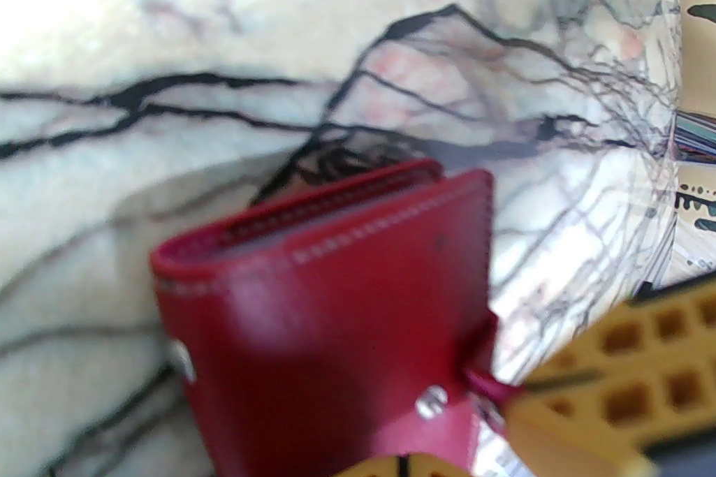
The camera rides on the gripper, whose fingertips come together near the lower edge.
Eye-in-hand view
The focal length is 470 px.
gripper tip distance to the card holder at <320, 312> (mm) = 40
